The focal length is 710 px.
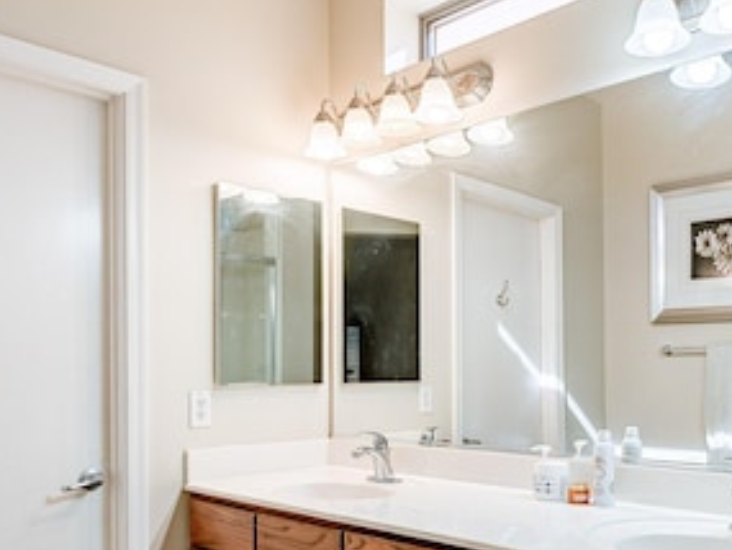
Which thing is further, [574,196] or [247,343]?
[247,343]

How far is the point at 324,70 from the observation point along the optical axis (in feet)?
9.39

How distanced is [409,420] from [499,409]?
410 mm

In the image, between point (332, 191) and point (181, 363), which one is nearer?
point (181, 363)

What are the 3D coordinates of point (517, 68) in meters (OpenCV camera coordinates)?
(0.47, -0.61, 2.19)

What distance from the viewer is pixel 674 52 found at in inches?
69.0

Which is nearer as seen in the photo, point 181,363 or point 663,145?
point 663,145

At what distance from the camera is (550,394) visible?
1.95m

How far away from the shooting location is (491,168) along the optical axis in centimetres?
225

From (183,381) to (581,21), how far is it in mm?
1599

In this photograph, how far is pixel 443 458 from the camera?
2238 mm

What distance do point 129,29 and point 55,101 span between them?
1.03ft

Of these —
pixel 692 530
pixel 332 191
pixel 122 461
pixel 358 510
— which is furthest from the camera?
pixel 332 191

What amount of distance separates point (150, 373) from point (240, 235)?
55cm

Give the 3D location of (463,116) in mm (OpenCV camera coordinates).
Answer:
(335, -500, 2355)

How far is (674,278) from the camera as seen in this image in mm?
1696

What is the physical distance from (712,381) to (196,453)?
5.19 feet

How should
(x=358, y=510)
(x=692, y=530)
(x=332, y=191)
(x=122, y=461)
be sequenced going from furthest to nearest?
(x=332, y=191) → (x=122, y=461) → (x=358, y=510) → (x=692, y=530)

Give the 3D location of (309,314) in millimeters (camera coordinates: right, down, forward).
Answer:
(-181, 155, 2627)

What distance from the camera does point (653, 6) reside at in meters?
1.69

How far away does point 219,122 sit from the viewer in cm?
253

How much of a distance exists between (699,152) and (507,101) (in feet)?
2.24

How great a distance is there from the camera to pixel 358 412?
259cm
